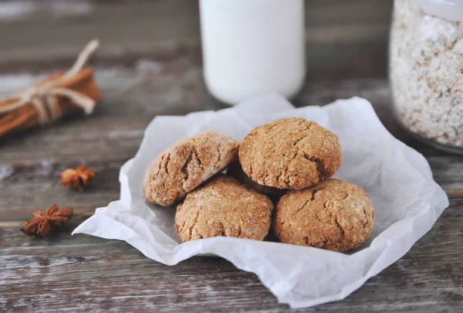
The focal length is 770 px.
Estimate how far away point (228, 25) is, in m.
0.531
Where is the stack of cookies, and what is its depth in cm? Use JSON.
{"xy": [261, 185], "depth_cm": 44.1}
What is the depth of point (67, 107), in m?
0.586
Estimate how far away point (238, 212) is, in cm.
41.1
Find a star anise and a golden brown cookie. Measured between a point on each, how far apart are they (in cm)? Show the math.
Star anise: pixel (47, 221), depth ≈ 44.9 cm
Golden brown cookie: pixel (325, 216), depth ≈ 40.5 cm
Gap across the image ≈ 15.7 cm
Depth gap = 44.9 - 40.5 = 4.4 cm
Straight-line distance = sqrt(gap across the image^2 + depth gap^2) = sqrt(15.7^2 + 4.4^2) = 16.3 cm
